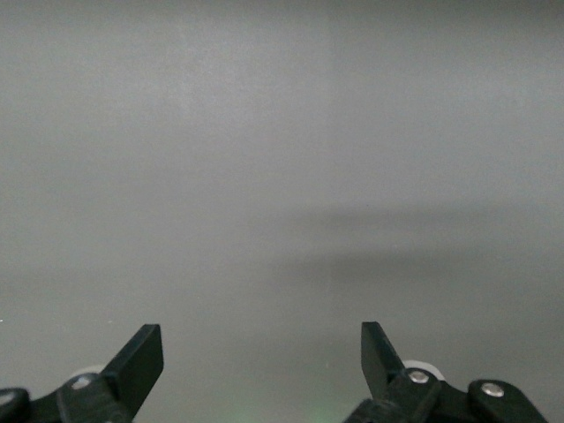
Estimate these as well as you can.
In this photo, of the spot at pixel x=265, y=110 and the spot at pixel x=475, y=375, the one closer to the camera is the spot at pixel x=265, y=110.
In the real scene, the spot at pixel x=215, y=117 and the spot at pixel x=459, y=94 are separated by three hundred sixty-five millimetres, point to point.
Straight-line distance, the spot at pixel x=402, y=153 to the spot at pixel x=265, y=110: two hundred nineteen millimetres.
The segment joining the spot at pixel x=475, y=375 and the spot at pixel x=357, y=223 has a length of three hundred seventy millimetres.
The spot at pixel x=80, y=50 lies at roughly four hundred ninety-three millimetres from the camera.
